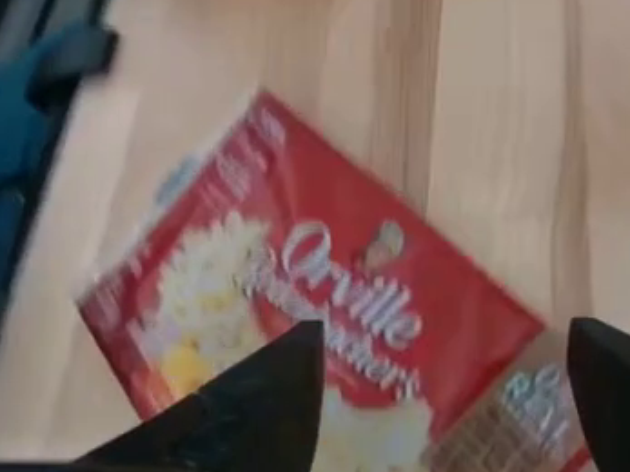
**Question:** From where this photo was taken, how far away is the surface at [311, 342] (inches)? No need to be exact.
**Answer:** 4

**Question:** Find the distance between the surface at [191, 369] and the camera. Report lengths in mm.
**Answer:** 182

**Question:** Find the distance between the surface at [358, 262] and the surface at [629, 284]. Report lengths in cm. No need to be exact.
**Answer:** 7

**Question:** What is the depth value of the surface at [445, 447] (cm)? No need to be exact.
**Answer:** 14

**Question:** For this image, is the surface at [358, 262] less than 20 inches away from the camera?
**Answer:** Yes.

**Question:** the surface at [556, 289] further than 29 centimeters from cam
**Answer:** No.

